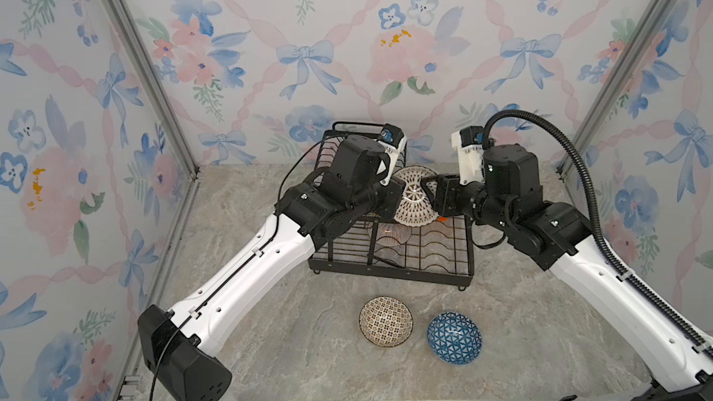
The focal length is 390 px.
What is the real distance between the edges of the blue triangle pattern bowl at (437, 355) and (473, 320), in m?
0.11
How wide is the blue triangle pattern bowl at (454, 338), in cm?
11.8
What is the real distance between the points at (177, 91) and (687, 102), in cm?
119.9
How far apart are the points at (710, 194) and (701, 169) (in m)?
0.05
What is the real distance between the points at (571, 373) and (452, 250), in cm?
37.1
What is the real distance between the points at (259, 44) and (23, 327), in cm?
74.3
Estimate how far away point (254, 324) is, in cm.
91.1
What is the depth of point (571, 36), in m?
0.94
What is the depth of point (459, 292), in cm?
96.1
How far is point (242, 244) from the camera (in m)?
1.05
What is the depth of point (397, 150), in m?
0.64
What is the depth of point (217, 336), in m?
0.44
